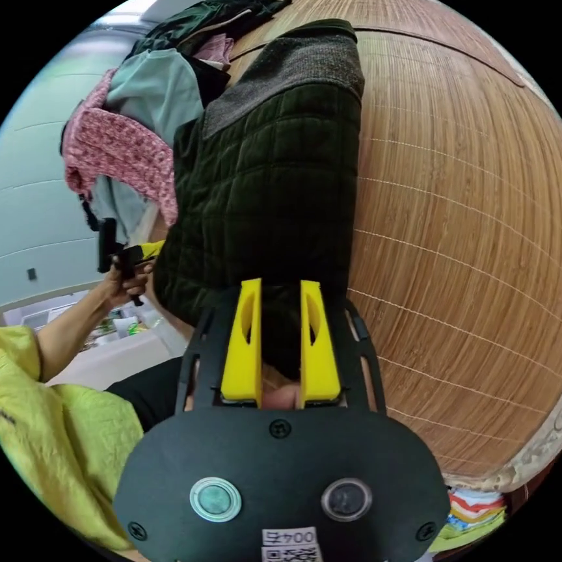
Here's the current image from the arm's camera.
What's the camera depth reading for the spot at pixel (237, 155)?

~15 centimeters

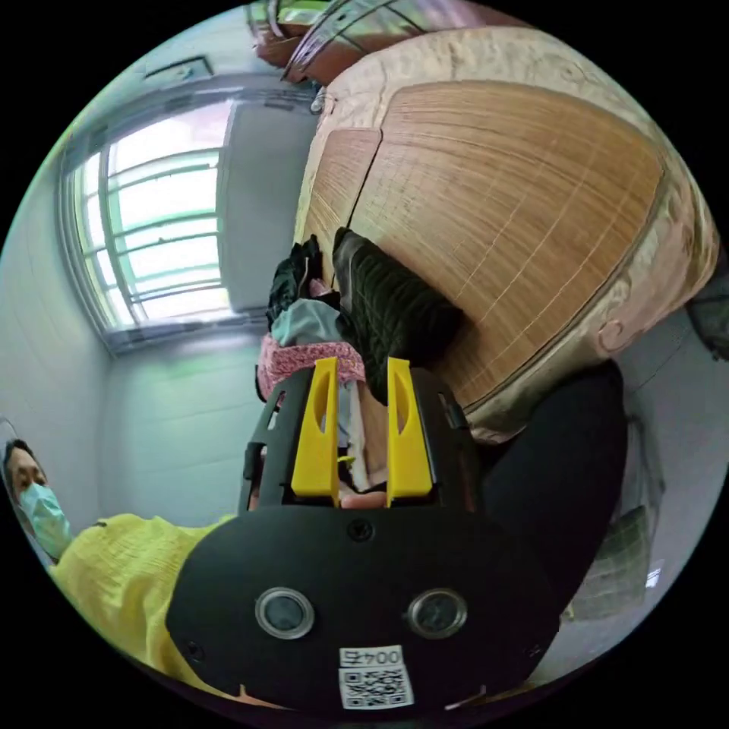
What's the camera depth reading for the spot at pixel (512, 226)?

~21 centimeters

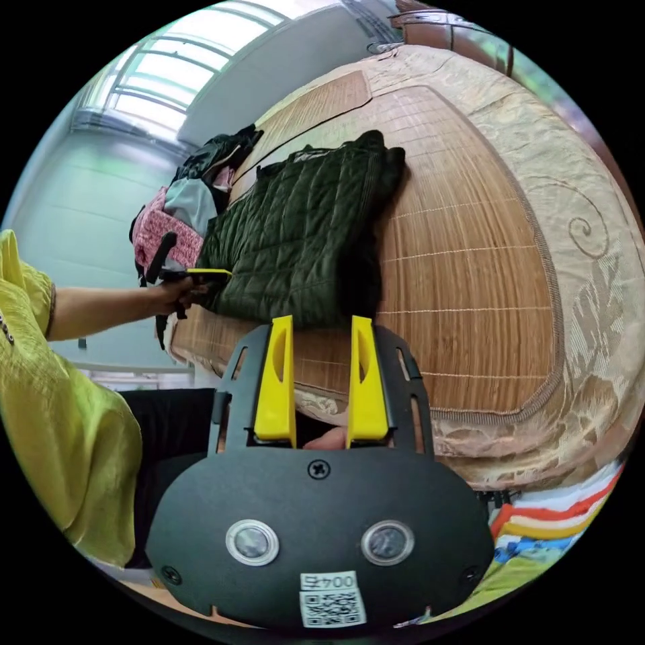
What's the camera depth reading for the spot at pixel (387, 418)?

~6 centimeters

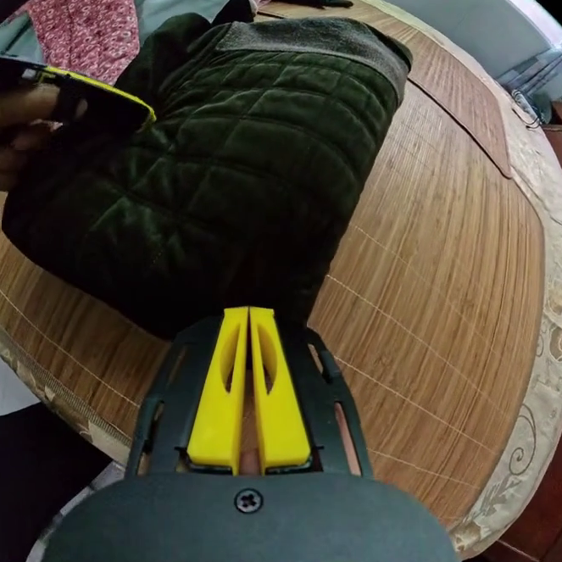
What's the camera depth reading for the spot at pixel (190, 281)?

~12 centimeters

